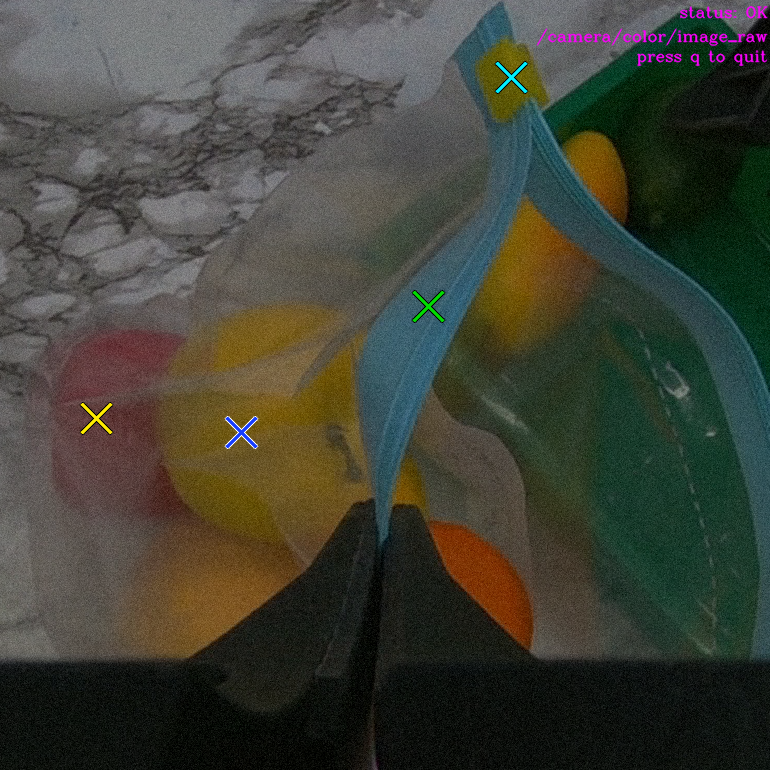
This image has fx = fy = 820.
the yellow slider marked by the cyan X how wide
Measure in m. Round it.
0.01 m.
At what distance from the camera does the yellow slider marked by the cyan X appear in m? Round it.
0.16 m.
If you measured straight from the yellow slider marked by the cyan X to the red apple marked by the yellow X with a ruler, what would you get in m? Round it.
0.23 m.
